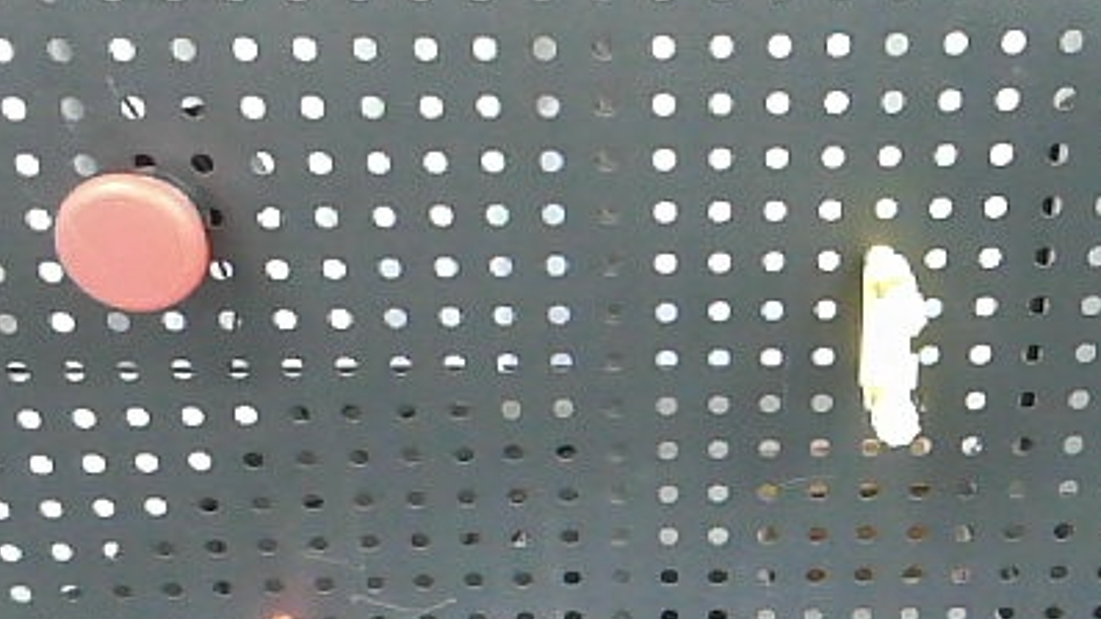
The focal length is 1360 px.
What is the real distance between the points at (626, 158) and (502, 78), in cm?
4.0
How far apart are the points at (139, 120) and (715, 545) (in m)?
0.211
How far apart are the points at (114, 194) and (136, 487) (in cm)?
10.5
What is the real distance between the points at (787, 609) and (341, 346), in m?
0.166
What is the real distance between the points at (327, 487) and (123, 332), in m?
0.075
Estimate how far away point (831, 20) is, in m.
0.364
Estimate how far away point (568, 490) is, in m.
0.428
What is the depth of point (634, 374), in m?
0.411
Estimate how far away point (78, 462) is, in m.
0.417
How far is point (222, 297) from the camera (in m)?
0.393
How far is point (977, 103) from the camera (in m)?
0.375
